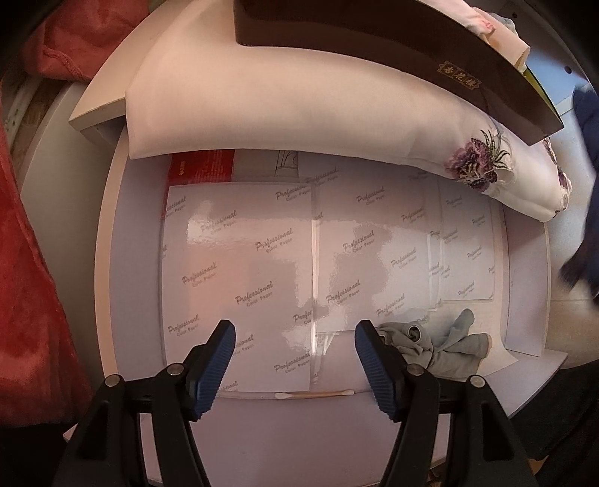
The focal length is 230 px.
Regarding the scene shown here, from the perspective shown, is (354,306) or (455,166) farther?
(354,306)

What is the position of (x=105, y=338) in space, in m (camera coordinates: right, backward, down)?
(-0.132, -0.112, 0.055)

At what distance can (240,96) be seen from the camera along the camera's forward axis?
94 millimetres

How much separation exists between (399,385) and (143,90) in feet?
0.595

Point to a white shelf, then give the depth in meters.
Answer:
[123, 262], 0.137 meters

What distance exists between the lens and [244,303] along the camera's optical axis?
8.19 inches

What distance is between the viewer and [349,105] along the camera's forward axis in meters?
0.103

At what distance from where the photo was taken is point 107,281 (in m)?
0.116

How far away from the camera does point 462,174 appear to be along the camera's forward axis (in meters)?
0.140

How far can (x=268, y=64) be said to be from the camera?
3.52 inches

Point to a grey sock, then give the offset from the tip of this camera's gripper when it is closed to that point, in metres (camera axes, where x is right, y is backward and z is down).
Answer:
(442, 346), offset (0.172, -0.086, 0.068)

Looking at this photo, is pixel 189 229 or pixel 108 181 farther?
pixel 189 229

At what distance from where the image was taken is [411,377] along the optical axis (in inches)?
2.55

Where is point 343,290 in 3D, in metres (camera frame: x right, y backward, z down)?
(0.047, -0.220, 0.031)

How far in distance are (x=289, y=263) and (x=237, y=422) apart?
0.158m

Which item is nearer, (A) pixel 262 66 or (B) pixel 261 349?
(A) pixel 262 66

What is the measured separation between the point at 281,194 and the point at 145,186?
0.129 m

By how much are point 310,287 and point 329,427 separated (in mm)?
134

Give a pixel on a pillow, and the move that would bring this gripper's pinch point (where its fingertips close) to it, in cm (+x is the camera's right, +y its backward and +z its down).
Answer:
[299, 111], offset (0.2, 2.8, -11.1)

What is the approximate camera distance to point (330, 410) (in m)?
0.189
